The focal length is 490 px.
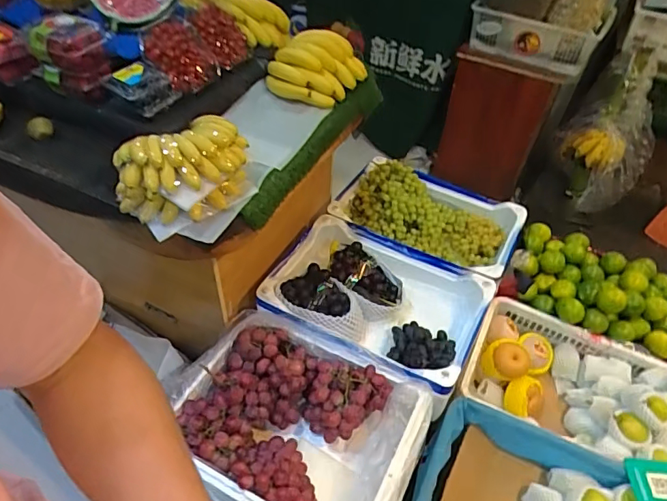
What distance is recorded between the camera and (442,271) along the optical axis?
137.8cm

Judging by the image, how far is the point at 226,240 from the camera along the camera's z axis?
959mm

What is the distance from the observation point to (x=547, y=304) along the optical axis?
4.708 ft

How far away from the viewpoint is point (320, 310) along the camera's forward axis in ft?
4.073

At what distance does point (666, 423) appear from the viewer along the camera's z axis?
115.4 centimetres

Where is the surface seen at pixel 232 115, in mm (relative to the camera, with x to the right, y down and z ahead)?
(-217, -290, 1053)

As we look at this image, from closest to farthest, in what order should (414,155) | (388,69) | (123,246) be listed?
(123,246) < (388,69) < (414,155)

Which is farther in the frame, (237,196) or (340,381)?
(340,381)

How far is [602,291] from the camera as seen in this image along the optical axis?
1378 mm

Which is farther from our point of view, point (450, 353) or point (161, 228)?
point (450, 353)

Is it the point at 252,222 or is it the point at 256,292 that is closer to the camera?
the point at 252,222

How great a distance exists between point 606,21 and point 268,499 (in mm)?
1857

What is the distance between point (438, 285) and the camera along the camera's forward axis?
1386 millimetres

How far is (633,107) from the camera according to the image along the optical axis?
1746 mm

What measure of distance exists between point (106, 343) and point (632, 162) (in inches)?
78.13

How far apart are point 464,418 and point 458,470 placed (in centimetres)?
13.0

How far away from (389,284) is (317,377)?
0.340 m

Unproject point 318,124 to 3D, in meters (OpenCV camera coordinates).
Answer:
(-0.035, -0.285, 1.107)

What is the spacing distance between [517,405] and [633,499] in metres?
0.316

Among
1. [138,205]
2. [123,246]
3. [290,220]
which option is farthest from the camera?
[290,220]

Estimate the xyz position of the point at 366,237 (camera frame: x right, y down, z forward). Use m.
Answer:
(0.097, -0.039, 1.428)

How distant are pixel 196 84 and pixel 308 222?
0.703 metres

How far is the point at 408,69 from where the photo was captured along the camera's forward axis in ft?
5.867
